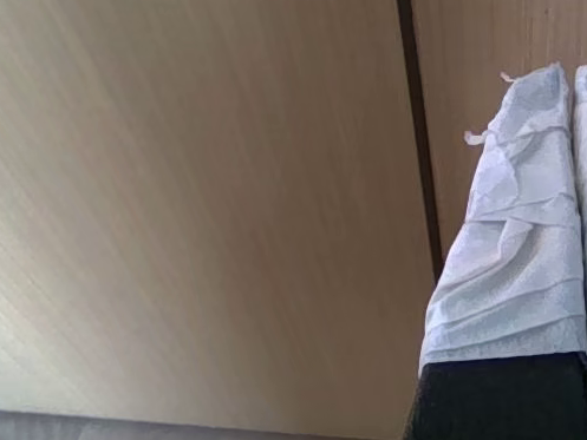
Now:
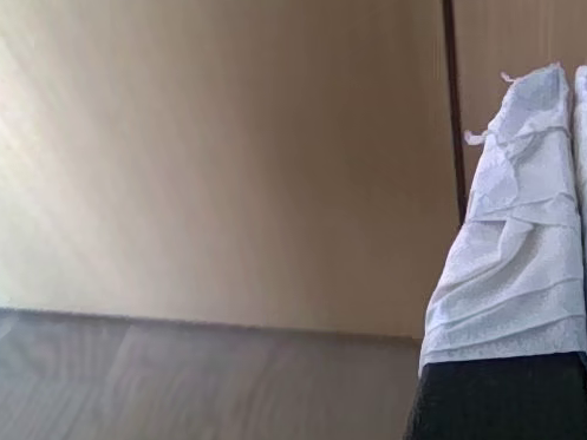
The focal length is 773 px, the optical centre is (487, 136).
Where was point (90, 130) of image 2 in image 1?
[14, 244]
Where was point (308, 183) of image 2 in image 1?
[268, 299]
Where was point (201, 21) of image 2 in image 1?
[128, 140]
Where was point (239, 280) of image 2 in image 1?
[198, 387]
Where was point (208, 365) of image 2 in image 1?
out of view
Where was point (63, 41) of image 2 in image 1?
out of view
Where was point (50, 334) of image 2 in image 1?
out of view
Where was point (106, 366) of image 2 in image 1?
out of view
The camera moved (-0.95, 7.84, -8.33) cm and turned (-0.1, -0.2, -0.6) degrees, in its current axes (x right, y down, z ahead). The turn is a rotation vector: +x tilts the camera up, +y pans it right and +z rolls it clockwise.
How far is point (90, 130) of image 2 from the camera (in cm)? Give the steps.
Match in image 1: (14, 244)
Lens distortion: small
Corrected for the turn = (14, 244) rotated by (0.1, 0.2, 0.6) degrees = (17, 237)
Disparity in y = 237 - 130 = 107 px
Pixels from centre = 237 - 136 = 101 px
Depth = (focal length × move down - pixels from centre × move ahead) / disparity = (773 × 7.84 - 101 × (-8.33)) / 107 = (6060.32 - (-841.33)) / 107 = 6901.65 / 107 = 64.5 cm
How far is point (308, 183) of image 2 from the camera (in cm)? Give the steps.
Match in image 1: (268, 299)
Lens distortion: small
Corrected for the turn = (268, 299) rotated by (0.1, 0.2, 0.6) degrees = (269, 295)
Disparity in y = 295 - 183 = 112 px
Pixels from centre = 295 - 136 = 159 px
Depth = (focal length × move down - pixels from centre × move ahead) / disparity = (773 × 7.84 - 159 × (-8.33)) / 112 = (6060.32 - (-1324.47)) / 112 = 7384.79 / 112 = 65.9 cm
